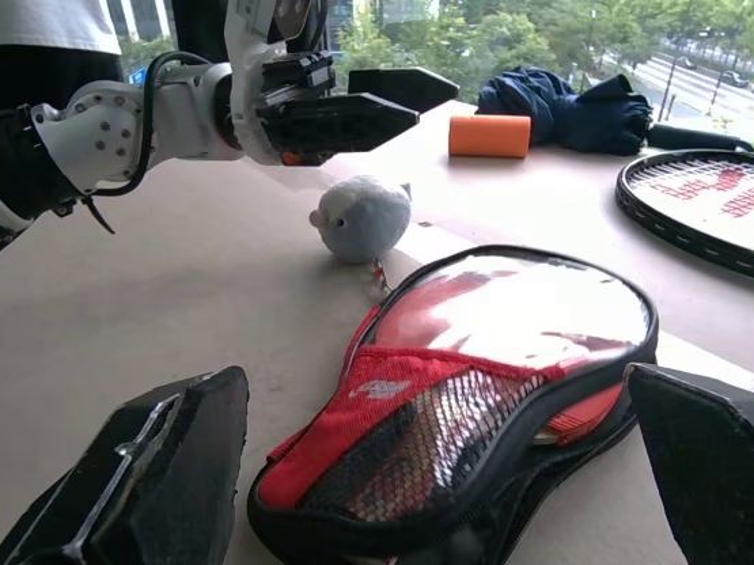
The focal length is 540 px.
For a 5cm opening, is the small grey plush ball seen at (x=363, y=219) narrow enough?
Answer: nope
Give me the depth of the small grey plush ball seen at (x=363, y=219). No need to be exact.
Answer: 0.38m
